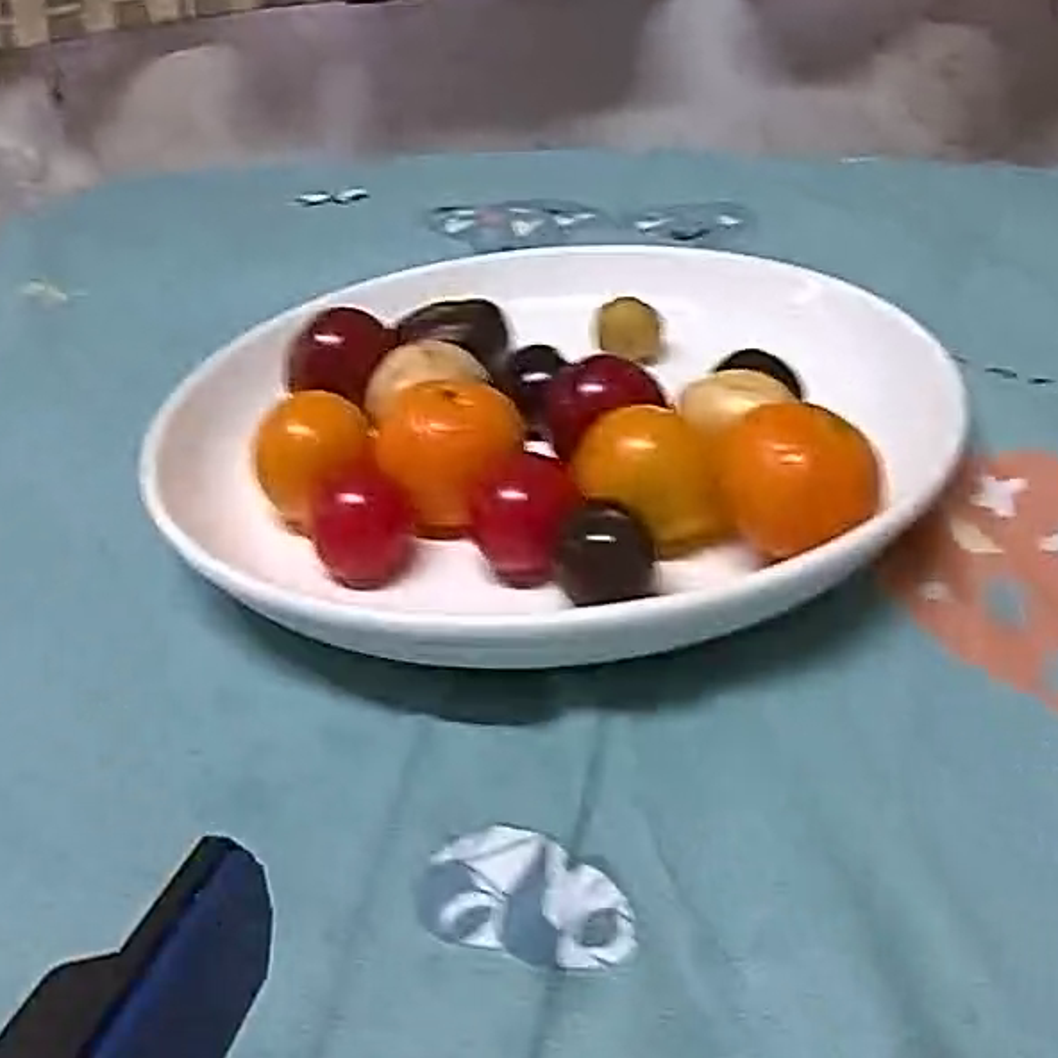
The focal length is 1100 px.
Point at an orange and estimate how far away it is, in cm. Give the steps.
Position in the image: (796, 470)
Edge pixels: (726, 502), (872, 443)
Apparent size = sqrt((872 - 726)^2 + (502 - 443)^2) = 157 px
Actual size ≈ 4.1 cm
Distance from the camera = focal length * actual size / apparent size = 1100 * 4.1 / 157 = 28.7 cm
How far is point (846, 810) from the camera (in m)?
0.231
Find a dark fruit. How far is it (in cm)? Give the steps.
Position in the image: (597, 381)
Edge pixels: (548, 424), (642, 369)
Apparent size = sqrt((642 - 548)^2 + (424 - 369)^2) = 109 px
Actual size ≈ 3.2 cm
Distance from the camera = focal length * actual size / apparent size = 1100 * 3.2 / 109 = 32.3 cm
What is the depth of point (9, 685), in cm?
26.8
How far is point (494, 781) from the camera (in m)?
0.241
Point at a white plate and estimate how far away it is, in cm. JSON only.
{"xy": [856, 349], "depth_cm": 38.0}
